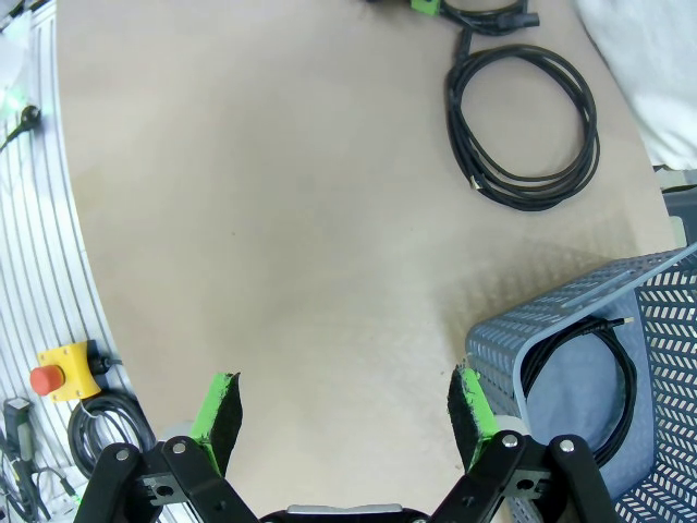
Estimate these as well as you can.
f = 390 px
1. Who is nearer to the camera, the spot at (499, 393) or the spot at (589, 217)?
spot at (499, 393)
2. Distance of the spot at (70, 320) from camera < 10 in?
no
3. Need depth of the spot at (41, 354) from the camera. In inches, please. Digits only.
16.2
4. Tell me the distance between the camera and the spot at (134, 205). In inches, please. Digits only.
13.0
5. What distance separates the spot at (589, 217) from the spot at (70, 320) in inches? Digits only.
26.2
